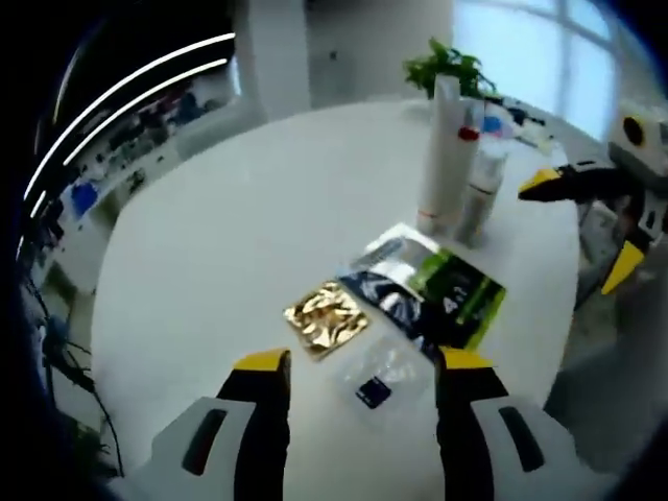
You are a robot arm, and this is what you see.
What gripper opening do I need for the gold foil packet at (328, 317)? approx. 6.2 cm
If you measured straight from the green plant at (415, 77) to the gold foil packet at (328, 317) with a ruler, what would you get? approx. 98.7 cm
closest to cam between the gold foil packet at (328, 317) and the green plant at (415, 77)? the gold foil packet
